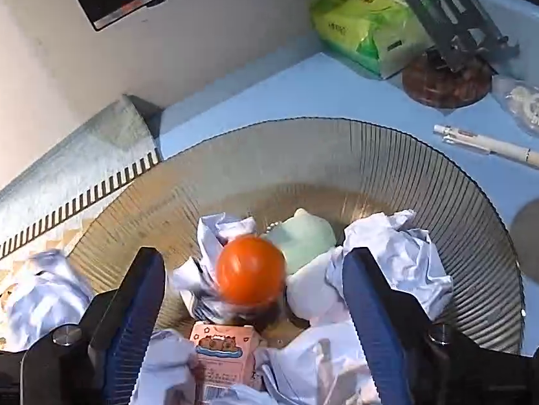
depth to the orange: 8.5 inches
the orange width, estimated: 1.5 inches
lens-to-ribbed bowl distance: 10.8 inches
